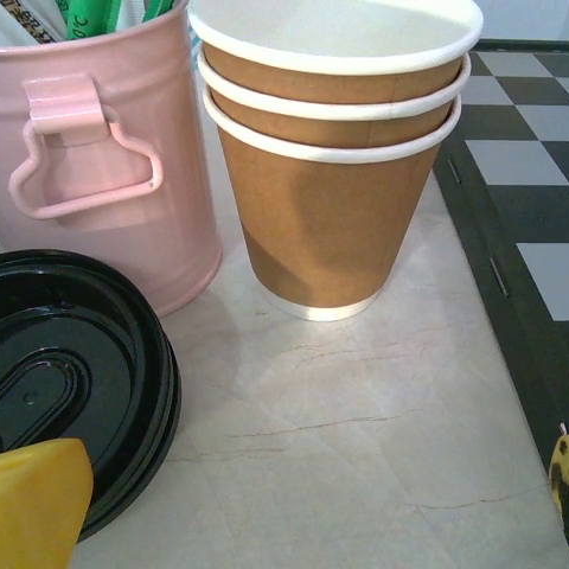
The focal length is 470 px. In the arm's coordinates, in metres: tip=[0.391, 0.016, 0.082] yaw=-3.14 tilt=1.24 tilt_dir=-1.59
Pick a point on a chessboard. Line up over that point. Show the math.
Chessboard: pixel (568, 165)
Going straight down, the gripper lands at: (310, 562)
Gap right in the picture: about 0.125 m
Gap up in the picture: about 0.162 m
Picture right, in the arm's axes = (cos(yaw), sin(yaw)) = (cos(-3.14), sin(-3.14)) = (-1.000, -0.002)
Picture up, in the arm's axes = (-sin(yaw), cos(yaw)) = (0.002, -1.000)
Move = gap right * picture right + gap up * picture up = 0.125 * (-1.000, -0.002) + 0.162 * (0.002, -1.000) = (-0.125, -0.162) m
Target = tip + move = (0.391, 0.016) + (-0.125, -0.162) = (0.266, -0.146) m
Distance to move = sqrt((-0.125)^2 + (-0.162)^2) = 0.205 m
Lined up already (within 0.02 m)? 0.205 >= 0.02, so no
